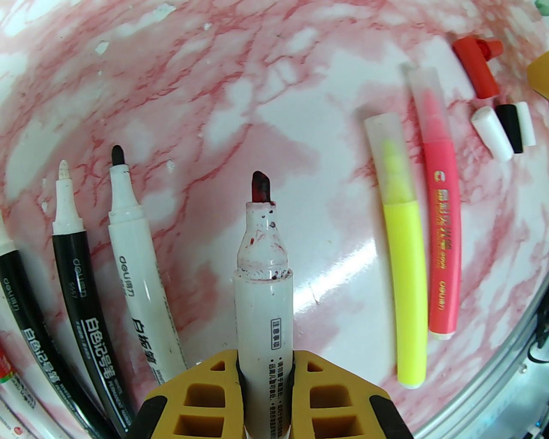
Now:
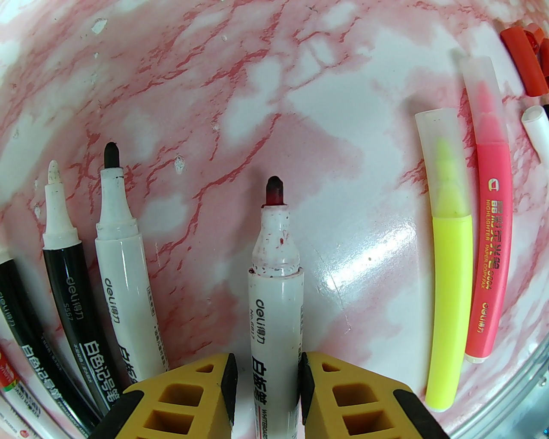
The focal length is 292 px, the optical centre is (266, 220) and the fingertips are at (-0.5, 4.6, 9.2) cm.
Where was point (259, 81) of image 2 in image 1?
[235, 97]
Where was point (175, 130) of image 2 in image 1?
[167, 137]
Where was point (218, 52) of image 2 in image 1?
[202, 73]
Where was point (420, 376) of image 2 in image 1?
[389, 353]
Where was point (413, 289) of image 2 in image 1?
[372, 269]
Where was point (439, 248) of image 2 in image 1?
[391, 231]
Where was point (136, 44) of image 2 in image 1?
[134, 65]
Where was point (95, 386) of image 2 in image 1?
[93, 364]
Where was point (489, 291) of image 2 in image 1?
[444, 270]
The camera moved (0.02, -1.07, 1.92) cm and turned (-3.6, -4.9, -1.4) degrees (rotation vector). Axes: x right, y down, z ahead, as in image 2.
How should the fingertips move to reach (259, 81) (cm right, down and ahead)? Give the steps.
Same point in image 1: (235, 97)
Lens distortion: small
With the camera's turn undone = (235, 97) rotated by (3.6, 4.9, 1.4) degrees = (263, 75)
Parallax in y = 75 - 81 = -6 px, too small to triangulate
Depth ~ 8.0 cm
Right of the camera ~ -0.2 cm
Down from the camera ~ -4.2 cm
Offset = (right, down, depth) - fingertips = (-0.2, -4.2, 8.0) - (-0.5, 4.6, 9.2) = (0.3, -8.8, -1.2) cm
Would closing now pinch that exact spot? no
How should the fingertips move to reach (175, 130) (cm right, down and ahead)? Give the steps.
Same point in image 1: (167, 137)
Lens distortion: too large to triangulate
Depth ~ 8.0 cm
Right of the camera ~ -2.7 cm
Down from the camera ~ -2.6 cm
Offset = (right, down, depth) - fingertips = (-2.7, -2.6, 8.0) - (-0.5, 4.6, 9.2) = (-2.2, -7.2, -1.2) cm
Would closing now pinch that exact spot? no
